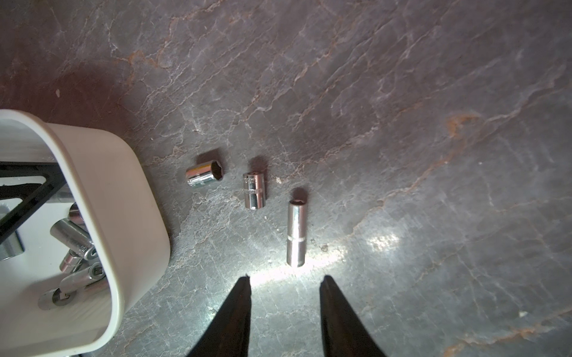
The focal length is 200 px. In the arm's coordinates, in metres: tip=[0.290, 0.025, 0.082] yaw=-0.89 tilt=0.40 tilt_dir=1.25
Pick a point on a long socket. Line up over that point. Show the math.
Long socket: at (296, 233)
Where the gripper would land: (301, 235)
Offset right in the image ≈ -0.003 m
Offset up in the image ≈ 0.001 m
Image right, in the arm's axes = (cos(yaw), sin(yaw)) = (cos(-0.89), sin(-0.89)) = (0.629, -0.777)
Image up, in the arm's axes = (-sin(yaw), cos(yaw)) = (0.777, 0.629)
Move = offset right × image right + offset up × image up = -0.003 × (0.629, -0.777) + 0.001 × (0.777, 0.629) = (-0.001, 0.003) m
Goal = tip + move = (0.290, 0.025) + (-0.001, 0.003) = (0.289, 0.028) m
Distance to move = √((-0.001)² + 0.003²) = 0.003 m
Already lined up (within 0.02 m)? 0.003 < 0.02, so yes
